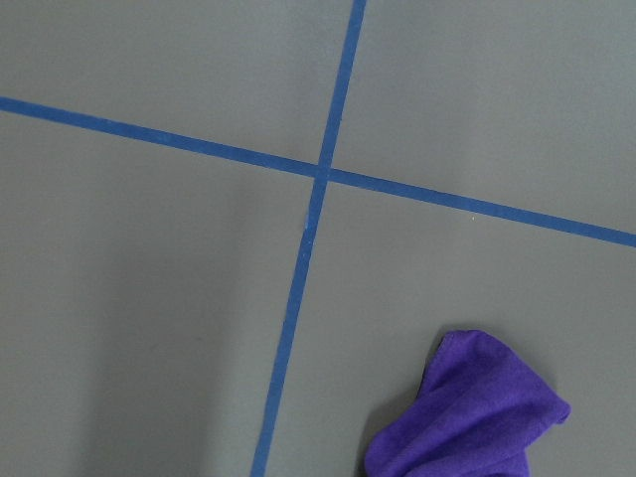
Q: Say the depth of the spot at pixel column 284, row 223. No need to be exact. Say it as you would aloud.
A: thirteen inches
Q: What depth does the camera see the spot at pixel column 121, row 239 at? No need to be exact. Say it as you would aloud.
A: thirteen inches
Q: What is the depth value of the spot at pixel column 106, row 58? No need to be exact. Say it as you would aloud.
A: thirteen inches
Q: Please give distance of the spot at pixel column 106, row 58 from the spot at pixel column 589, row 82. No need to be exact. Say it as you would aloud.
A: fifteen inches
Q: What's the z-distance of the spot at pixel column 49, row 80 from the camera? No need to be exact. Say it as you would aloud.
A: thirteen inches
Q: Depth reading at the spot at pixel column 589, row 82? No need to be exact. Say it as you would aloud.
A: fourteen inches
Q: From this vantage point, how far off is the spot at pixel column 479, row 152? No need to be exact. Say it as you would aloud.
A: fourteen inches
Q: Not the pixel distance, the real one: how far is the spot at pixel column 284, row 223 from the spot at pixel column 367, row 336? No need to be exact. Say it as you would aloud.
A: four inches
